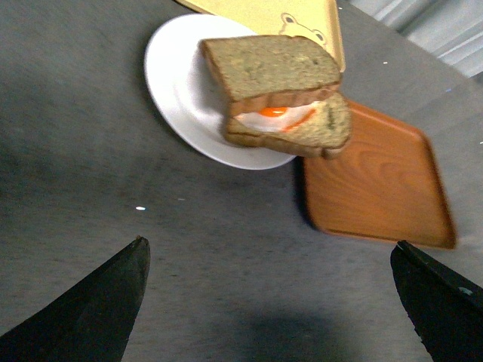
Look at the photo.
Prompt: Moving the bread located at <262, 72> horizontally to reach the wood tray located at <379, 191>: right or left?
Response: right

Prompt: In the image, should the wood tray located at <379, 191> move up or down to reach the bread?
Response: up

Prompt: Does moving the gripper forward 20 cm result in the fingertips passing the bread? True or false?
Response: false

